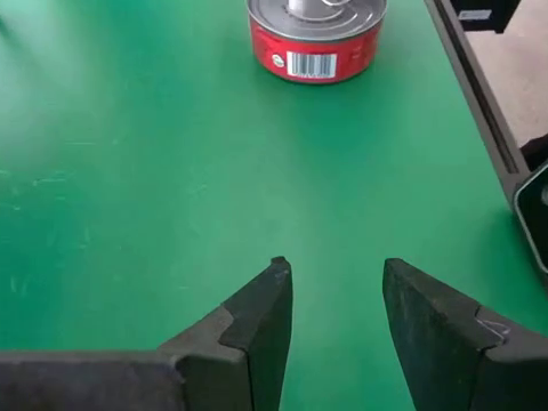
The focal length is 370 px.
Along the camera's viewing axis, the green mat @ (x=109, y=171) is 0.20 m out.
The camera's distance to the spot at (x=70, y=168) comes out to 0.20 m.
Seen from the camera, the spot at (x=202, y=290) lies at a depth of 0.17 m.
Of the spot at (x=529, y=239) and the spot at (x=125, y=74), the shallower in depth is the spot at (x=529, y=239).
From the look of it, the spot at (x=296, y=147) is 0.20 m from the camera.
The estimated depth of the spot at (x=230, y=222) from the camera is 0.18 m.
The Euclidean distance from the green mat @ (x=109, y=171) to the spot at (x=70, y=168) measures 0.02 m.
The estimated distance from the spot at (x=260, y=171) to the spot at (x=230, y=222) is 0.03 m.
